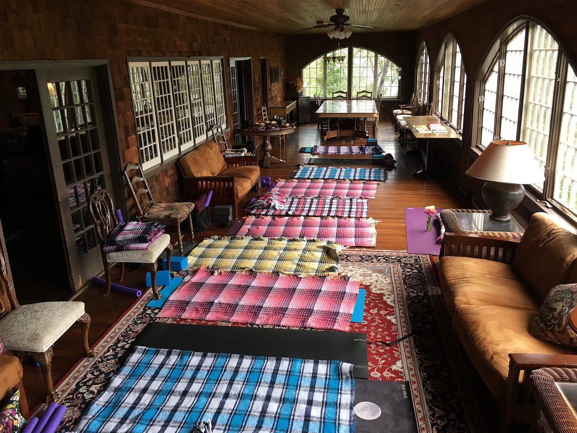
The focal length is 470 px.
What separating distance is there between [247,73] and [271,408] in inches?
345

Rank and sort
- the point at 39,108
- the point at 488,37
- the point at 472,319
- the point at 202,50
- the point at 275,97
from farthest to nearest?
1. the point at 275,97
2. the point at 202,50
3. the point at 488,37
4. the point at 39,108
5. the point at 472,319

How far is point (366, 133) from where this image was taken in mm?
11673

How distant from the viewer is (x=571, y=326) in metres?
1.82

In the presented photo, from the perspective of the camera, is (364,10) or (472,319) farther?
(364,10)

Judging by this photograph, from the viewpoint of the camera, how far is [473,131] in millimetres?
6817

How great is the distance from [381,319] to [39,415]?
7.96 ft

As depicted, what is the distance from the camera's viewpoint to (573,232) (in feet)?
11.7

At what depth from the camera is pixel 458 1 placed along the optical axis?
623 centimetres

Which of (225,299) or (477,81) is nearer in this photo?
(225,299)

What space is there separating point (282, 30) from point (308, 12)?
171 inches

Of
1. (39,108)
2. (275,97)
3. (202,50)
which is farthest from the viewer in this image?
(275,97)

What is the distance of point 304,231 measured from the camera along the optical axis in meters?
5.67

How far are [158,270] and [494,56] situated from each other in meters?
4.88

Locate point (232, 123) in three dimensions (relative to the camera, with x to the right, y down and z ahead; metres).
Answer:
(-1.08, -1.78, 9.09)

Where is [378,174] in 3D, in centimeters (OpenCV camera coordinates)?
(158, -73, 830)

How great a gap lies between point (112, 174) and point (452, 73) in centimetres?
660

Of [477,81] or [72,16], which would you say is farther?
[477,81]

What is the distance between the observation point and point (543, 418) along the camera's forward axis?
214 centimetres

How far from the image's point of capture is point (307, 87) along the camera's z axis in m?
16.0

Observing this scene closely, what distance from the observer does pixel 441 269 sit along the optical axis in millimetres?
3666

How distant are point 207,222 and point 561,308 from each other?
427 cm

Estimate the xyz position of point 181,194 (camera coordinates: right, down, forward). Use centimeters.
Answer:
(-146, -30, 646)
